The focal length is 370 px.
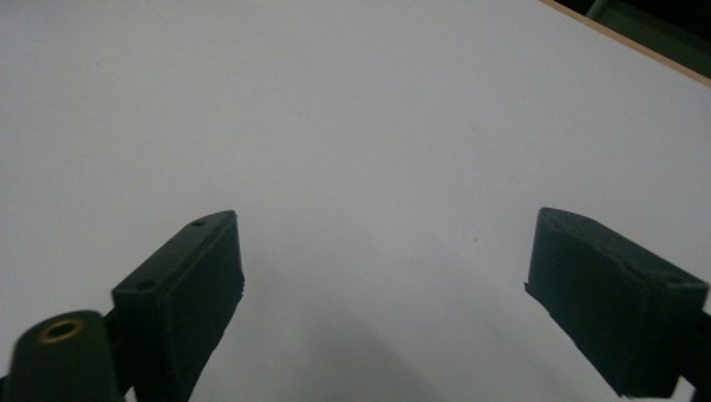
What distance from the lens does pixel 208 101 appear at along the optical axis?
191 millimetres

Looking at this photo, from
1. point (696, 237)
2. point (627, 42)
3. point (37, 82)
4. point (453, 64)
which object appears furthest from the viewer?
point (627, 42)

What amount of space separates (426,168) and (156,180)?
0.13 m

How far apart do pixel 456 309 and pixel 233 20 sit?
22.6cm

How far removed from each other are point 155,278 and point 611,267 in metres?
0.09

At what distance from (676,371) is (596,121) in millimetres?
236

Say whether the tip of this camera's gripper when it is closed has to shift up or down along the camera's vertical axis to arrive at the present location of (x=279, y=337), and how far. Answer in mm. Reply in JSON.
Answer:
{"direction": "down", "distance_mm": 41}

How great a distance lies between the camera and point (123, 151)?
0.16 metres

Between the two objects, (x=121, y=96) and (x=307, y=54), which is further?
(x=307, y=54)

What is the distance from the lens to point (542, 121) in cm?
24.0

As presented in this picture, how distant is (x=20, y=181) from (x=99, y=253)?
0.161 ft

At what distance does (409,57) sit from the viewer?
10.10 inches

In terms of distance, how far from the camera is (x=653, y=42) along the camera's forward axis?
1.34m

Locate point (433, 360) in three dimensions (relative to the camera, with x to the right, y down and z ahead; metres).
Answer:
(0.028, 0.058, 0.131)

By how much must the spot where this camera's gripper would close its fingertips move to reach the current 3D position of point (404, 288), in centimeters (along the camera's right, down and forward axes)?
(1.1, 2.9, 3.4)

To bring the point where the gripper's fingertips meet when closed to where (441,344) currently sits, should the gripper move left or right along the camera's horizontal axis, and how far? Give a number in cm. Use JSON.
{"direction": "right", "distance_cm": 2.4}

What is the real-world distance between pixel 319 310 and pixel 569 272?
0.09 m

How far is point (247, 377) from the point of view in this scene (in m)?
0.12

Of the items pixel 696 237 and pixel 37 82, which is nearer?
pixel 37 82

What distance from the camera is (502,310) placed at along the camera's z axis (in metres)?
0.15

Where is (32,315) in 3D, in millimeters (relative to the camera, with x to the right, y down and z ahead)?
(-104, 37, 116)

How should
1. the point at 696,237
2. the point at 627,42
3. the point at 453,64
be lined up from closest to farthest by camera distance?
the point at 696,237
the point at 453,64
the point at 627,42

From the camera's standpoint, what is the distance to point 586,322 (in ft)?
0.25

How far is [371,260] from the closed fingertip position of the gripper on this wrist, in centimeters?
4.3

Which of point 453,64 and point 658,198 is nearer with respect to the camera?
point 658,198

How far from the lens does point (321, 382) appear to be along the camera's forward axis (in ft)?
0.39

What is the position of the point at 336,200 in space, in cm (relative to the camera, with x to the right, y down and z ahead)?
(-0.9, 0.0, 16.7)
